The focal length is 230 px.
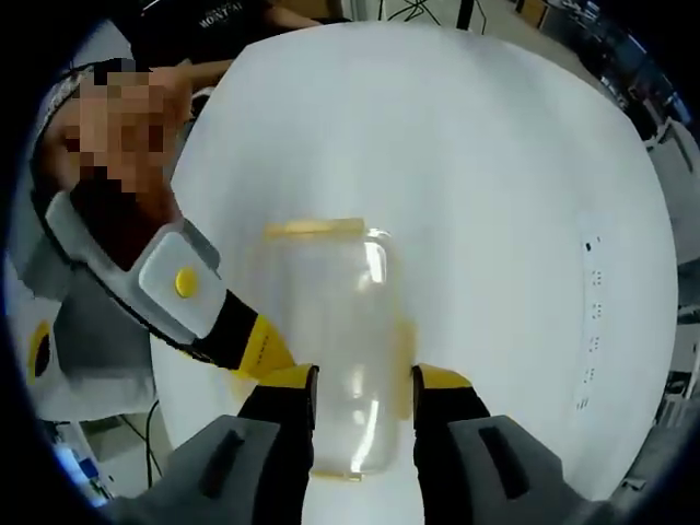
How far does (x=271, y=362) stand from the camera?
95mm

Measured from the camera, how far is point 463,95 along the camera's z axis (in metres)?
0.226

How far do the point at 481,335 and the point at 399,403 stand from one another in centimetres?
9.8

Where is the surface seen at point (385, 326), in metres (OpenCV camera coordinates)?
(0.023, 0.052, 0.196)

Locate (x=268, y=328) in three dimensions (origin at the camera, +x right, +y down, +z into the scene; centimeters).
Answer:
(-4.0, 2.7, 9.4)

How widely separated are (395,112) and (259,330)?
10.45 inches

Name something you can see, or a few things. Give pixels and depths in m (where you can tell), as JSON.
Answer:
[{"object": "container", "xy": [328, 284], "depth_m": 0.206}, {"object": "white power strip", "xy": [590, 295]}]

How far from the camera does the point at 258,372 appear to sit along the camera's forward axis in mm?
89

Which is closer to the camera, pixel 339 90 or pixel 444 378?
pixel 444 378

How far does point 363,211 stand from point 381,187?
0.030m

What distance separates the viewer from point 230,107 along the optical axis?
260 millimetres

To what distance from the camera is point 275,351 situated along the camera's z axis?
97 mm

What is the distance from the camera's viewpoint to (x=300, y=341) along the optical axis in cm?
20.1

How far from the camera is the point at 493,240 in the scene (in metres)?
0.197

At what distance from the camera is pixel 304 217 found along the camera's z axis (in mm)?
217

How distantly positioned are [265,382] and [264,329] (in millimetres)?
24

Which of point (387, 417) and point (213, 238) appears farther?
point (213, 238)

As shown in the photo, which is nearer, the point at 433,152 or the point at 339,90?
the point at 433,152
